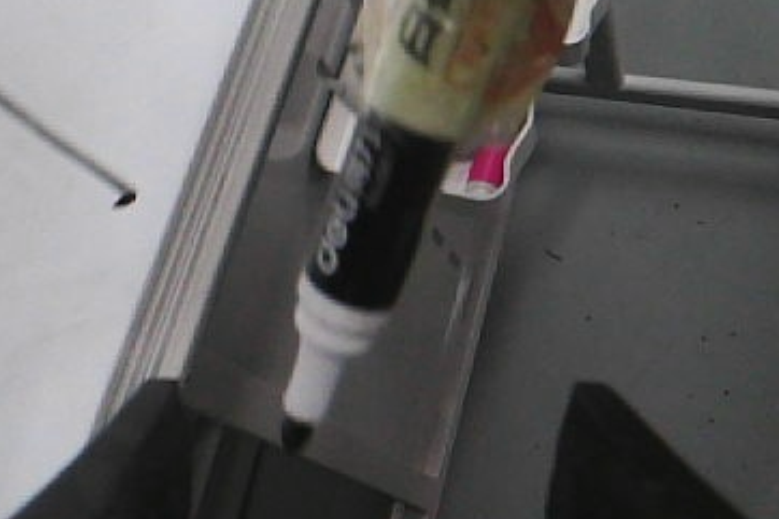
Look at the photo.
The marker at [468, 5], relative to the gripper: left side or right side? Format: JSON

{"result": "right"}

Forward distance along the tool axis, fingertips to the marker at [468, 5] (m)? Format: JSON

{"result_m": 0.034}

